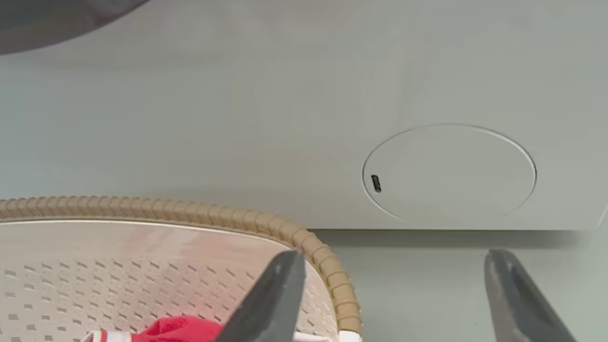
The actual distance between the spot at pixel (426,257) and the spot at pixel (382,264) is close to 35 millimeters.
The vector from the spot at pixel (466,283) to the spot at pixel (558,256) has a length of 72 millimeters.
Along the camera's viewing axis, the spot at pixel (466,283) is 312 millimeters out.
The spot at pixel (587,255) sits 293 millimeters from the camera.
